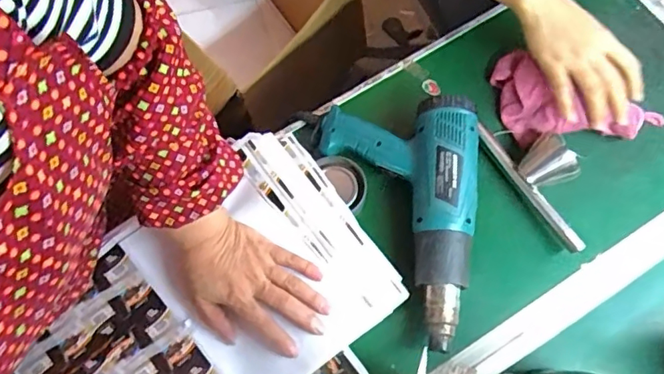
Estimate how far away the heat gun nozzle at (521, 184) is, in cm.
61.7
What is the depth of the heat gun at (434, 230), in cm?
59.8
